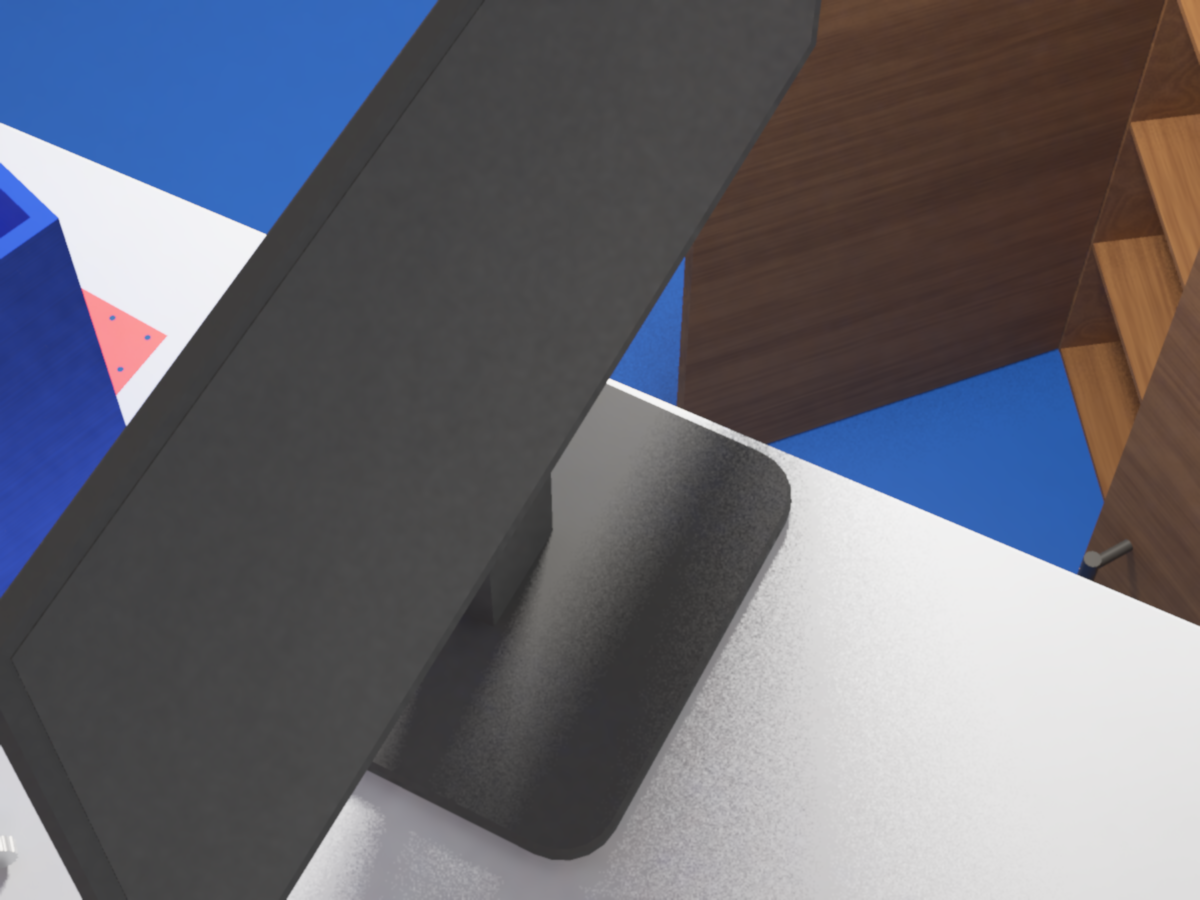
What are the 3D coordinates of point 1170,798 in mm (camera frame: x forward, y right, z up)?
(1032, 246, -150)

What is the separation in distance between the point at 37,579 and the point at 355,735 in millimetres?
313

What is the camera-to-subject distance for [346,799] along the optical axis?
3.038 feet

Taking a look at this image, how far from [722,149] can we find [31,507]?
1.104 feet

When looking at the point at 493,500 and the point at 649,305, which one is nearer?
the point at 493,500

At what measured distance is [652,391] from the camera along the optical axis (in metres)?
2.058

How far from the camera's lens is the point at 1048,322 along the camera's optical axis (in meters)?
2.032

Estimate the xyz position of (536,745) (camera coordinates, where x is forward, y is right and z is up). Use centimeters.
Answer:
(103.3, -2.7, -12.7)

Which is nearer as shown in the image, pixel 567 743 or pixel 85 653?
pixel 85 653

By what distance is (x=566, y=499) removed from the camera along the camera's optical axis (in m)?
1.095

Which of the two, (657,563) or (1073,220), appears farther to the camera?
(1073,220)

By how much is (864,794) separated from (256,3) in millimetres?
1440

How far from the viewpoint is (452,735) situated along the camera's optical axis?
103.5cm

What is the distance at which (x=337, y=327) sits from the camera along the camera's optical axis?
0.708 metres

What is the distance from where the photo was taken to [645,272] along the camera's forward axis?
3.303ft

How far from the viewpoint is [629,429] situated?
1.114 m

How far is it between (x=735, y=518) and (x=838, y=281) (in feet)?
2.575
